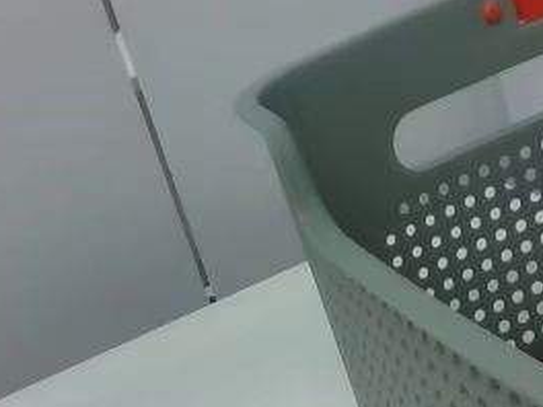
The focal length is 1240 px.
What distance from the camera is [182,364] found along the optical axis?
28.82 inches

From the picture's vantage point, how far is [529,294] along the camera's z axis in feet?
1.839

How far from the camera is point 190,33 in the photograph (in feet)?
2.831

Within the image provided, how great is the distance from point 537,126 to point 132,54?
38.1cm

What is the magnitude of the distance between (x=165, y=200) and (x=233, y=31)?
12.8 cm

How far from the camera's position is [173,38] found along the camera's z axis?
0.862 m

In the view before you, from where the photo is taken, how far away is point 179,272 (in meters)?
0.913

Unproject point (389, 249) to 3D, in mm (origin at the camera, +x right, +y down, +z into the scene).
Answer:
(50, 20, 531)

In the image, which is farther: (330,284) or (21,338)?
(21,338)

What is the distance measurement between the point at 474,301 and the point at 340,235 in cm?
15.6

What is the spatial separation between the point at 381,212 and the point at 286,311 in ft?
0.797

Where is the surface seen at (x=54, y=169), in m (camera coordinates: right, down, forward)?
(-0.151, -0.024, 0.870)

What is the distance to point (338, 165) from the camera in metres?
0.514

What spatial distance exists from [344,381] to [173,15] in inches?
12.55

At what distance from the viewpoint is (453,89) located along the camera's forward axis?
1.745 ft

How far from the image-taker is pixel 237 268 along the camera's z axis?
0.923 metres

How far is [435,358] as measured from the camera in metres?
0.363

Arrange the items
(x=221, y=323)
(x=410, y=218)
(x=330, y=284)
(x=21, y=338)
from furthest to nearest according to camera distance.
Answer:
1. (x=21, y=338)
2. (x=221, y=323)
3. (x=410, y=218)
4. (x=330, y=284)

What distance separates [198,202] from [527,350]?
0.382 metres

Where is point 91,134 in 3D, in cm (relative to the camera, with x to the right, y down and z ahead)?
(-12.5, -4.8, 86.9)

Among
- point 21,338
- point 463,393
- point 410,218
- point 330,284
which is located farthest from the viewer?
point 21,338

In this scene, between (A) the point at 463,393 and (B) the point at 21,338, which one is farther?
(B) the point at 21,338

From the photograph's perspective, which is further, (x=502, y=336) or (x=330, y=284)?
(x=502, y=336)
